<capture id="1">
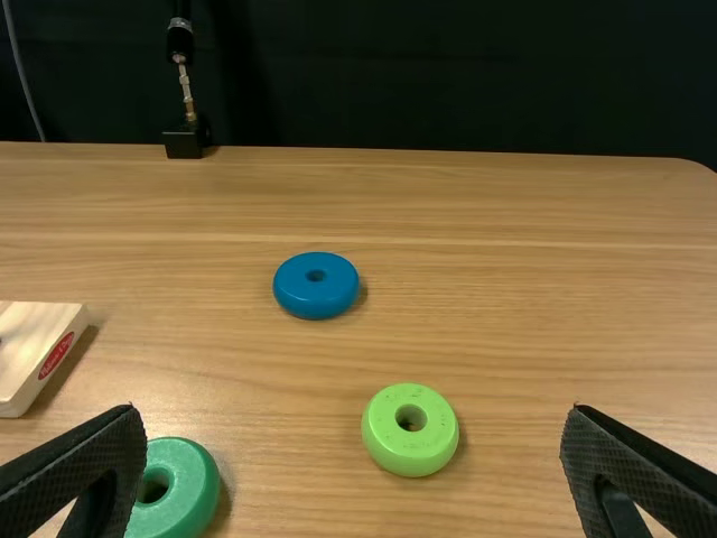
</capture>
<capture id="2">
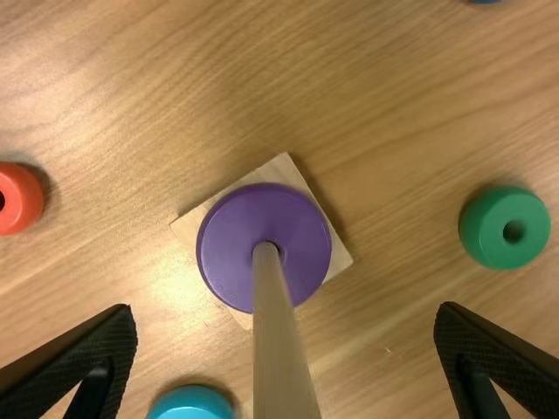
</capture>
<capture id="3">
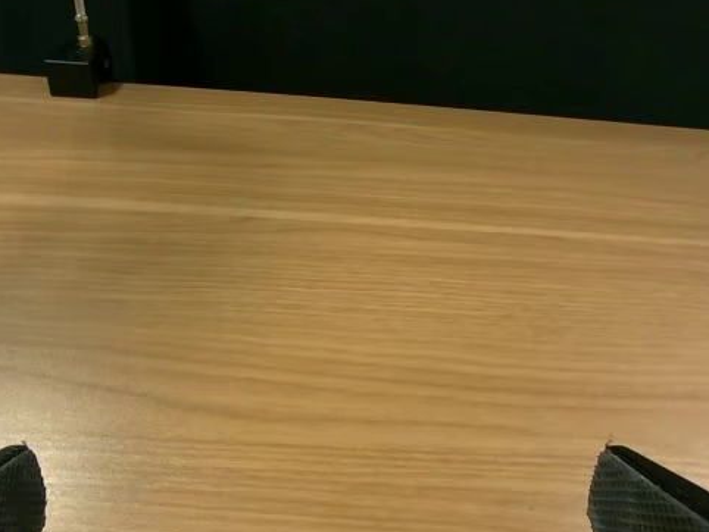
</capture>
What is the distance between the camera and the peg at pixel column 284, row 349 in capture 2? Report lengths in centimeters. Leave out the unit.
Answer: 8.8
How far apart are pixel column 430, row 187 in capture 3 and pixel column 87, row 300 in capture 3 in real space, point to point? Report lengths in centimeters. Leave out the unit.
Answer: 27.7
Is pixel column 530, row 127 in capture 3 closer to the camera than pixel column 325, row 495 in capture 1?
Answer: no
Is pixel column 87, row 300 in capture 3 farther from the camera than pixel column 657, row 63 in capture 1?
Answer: no
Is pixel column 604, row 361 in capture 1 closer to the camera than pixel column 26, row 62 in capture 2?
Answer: no
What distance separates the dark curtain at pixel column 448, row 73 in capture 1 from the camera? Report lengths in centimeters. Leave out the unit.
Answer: 66.8
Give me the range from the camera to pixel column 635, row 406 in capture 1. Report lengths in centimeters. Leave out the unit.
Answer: 27.2
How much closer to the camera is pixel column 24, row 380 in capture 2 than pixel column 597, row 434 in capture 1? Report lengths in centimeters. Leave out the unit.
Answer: 2.3
